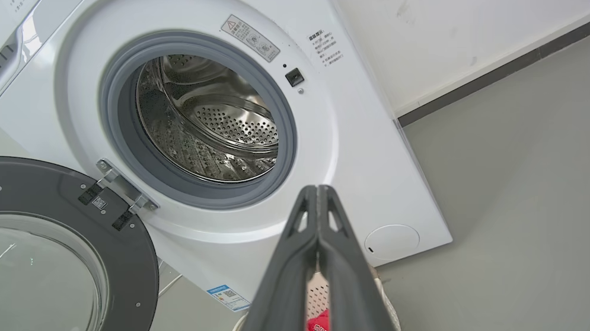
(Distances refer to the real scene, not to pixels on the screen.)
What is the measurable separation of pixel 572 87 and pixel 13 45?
1.219m

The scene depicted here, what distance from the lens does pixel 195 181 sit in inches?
25.99

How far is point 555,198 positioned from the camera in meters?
0.553

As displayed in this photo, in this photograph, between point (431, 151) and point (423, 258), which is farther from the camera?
point (431, 151)

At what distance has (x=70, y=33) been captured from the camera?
0.439 m

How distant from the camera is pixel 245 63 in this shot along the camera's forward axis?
0.447 m

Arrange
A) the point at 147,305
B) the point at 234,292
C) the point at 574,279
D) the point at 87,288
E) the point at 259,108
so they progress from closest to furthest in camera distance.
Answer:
the point at 574,279, the point at 87,288, the point at 147,305, the point at 234,292, the point at 259,108

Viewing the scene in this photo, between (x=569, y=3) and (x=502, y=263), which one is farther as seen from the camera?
(x=569, y=3)

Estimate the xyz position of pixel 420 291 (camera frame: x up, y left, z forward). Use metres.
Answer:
(-0.263, -0.262, 0.581)

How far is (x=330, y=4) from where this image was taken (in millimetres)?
372

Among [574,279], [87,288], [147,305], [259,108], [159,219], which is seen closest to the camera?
[574,279]

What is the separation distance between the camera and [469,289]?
1.726ft

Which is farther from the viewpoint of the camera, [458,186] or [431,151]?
[431,151]

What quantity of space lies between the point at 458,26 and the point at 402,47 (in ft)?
0.576

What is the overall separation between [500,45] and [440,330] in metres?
0.895

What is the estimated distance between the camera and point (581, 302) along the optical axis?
40.5cm

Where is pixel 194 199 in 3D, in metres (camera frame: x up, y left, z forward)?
(-0.072, 0.209, 0.618)

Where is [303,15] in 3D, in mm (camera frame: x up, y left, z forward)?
(195, -11, 385)

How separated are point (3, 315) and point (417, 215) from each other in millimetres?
715

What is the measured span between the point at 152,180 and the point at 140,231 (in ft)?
0.350

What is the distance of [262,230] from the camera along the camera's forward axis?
0.633 metres

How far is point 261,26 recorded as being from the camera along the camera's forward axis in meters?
0.415

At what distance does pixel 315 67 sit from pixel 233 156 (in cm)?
49.5
